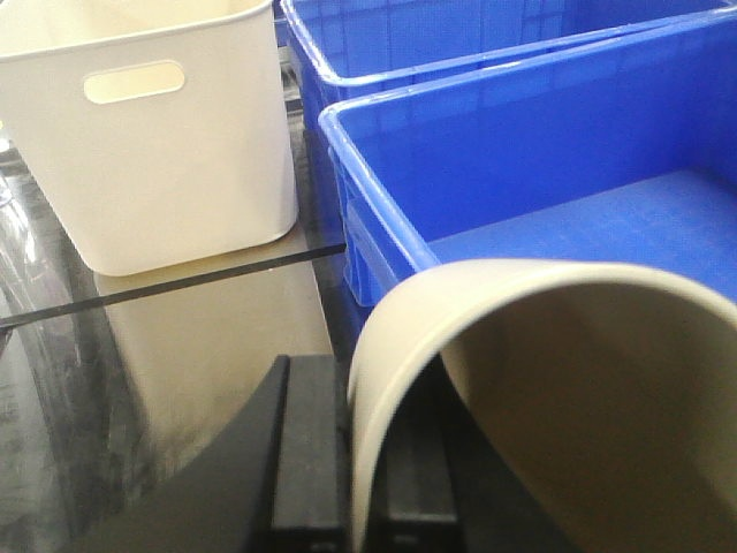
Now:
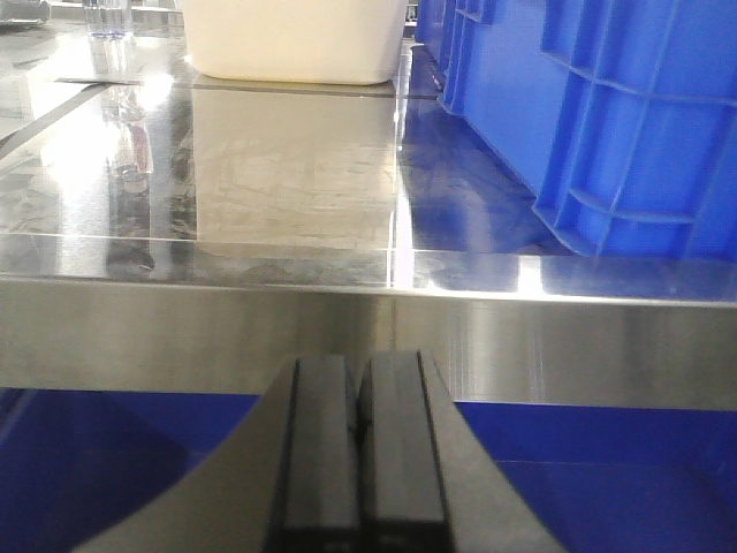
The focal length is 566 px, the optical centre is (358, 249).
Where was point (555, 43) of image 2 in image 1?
hidden
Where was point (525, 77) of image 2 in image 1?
hidden
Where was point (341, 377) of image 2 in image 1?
on the gripper
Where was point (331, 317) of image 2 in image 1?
out of view
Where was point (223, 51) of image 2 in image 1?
[122, 254]
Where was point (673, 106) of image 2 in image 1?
hidden
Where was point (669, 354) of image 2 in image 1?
out of view
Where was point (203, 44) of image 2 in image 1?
[99, 253]
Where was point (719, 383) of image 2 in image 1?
out of view
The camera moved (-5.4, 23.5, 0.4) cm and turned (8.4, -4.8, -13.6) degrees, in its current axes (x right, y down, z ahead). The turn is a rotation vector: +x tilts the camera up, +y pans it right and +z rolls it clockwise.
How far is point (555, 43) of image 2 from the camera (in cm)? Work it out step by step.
Same point in image 1: hidden, so can't triangulate
Depth: about 31.5 cm
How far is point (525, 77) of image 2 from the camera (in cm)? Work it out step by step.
Same point in image 1: hidden, so can't triangulate
Depth: about 36.0 cm
